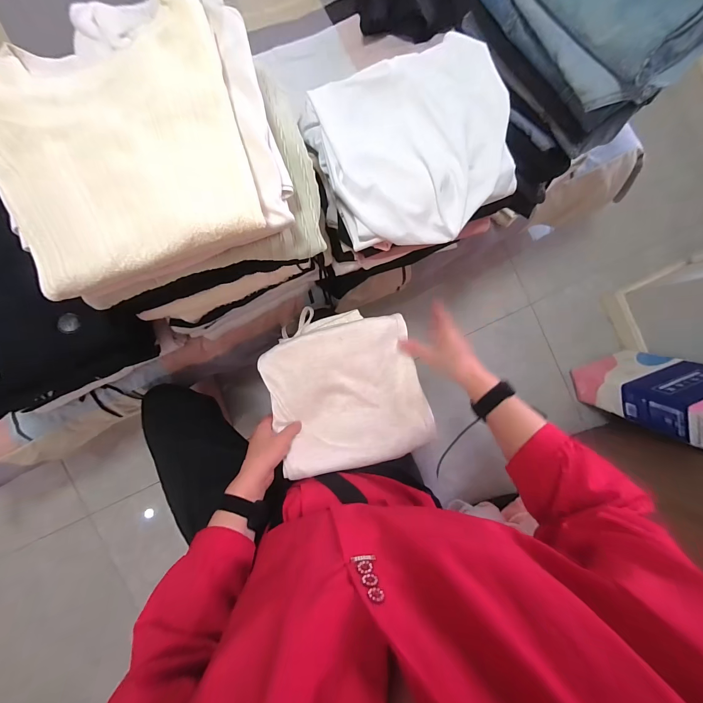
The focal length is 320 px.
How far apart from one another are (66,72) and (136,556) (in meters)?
1.276

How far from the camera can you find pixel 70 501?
3.600 feet

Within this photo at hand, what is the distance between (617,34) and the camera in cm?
37.9

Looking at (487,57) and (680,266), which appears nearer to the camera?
(487,57)

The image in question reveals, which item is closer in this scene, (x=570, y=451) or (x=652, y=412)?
(x=570, y=451)

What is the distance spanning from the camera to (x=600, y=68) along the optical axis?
400 mm

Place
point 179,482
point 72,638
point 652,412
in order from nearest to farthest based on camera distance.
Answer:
point 179,482 → point 652,412 → point 72,638

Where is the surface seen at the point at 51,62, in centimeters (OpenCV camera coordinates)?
(-29.4, -28.3, 32.1)

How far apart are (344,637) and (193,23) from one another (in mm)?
522

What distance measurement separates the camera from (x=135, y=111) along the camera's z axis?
12.02 inches

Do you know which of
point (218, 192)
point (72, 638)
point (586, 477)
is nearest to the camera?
point (218, 192)

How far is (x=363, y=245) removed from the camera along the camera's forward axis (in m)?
0.476

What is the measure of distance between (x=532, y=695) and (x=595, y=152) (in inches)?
36.87

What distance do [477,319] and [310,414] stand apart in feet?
2.660

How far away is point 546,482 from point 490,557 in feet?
0.592

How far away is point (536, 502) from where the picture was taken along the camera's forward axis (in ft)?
1.246

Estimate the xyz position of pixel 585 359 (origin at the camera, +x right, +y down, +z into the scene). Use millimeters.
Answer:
(824, 30, 1142)

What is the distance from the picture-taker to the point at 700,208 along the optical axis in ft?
3.772

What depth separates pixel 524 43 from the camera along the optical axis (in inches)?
17.91

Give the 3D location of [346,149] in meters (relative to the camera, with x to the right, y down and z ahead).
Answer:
(-0.006, -0.271, 0.438)

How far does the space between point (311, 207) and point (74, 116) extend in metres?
0.228

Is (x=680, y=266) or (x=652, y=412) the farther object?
(x=680, y=266)

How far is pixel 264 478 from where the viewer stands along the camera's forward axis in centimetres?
45.4
